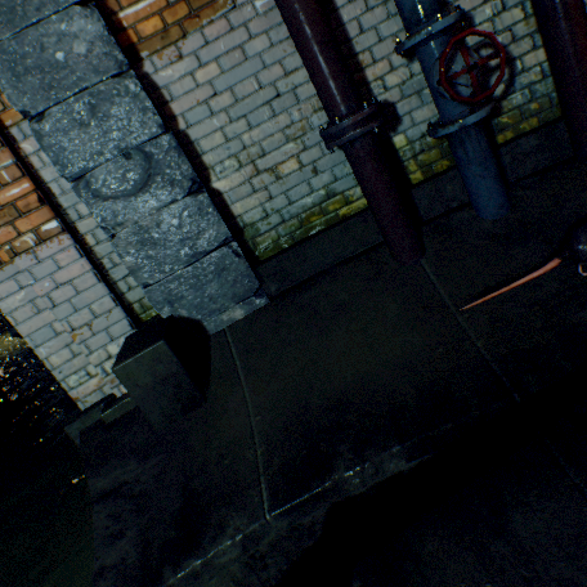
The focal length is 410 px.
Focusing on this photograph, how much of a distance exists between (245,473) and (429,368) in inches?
39.2

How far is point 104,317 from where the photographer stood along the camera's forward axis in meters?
2.74

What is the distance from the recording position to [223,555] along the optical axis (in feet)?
5.74

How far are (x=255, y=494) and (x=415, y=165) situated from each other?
7.04 feet

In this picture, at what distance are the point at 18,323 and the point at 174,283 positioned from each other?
1.06 meters

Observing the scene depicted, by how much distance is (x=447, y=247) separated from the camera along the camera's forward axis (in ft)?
8.15

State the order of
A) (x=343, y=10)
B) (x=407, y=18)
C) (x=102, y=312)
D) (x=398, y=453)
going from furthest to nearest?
(x=102, y=312) → (x=343, y=10) → (x=407, y=18) → (x=398, y=453)

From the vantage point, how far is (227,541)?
175 centimetres

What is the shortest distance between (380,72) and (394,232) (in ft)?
3.32

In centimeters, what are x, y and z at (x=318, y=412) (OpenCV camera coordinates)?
(13, 58, 210)

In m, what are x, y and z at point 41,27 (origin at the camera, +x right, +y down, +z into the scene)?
(-1.35, -1.43, 2.15)

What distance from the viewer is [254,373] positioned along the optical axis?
2.52 metres

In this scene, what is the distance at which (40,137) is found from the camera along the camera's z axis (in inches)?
90.9

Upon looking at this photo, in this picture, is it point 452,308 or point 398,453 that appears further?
point 452,308

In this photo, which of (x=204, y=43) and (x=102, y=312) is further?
(x=102, y=312)

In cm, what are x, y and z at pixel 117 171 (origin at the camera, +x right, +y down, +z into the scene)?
(-104, -73, 242)

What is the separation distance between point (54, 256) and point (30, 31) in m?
1.25

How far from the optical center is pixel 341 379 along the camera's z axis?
221 cm

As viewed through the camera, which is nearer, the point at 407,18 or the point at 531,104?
the point at 407,18

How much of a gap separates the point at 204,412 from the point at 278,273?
1.00 meters

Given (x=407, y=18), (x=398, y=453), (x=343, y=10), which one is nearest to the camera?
(x=398, y=453)

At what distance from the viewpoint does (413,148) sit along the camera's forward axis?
2.63m

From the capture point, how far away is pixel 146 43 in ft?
7.83
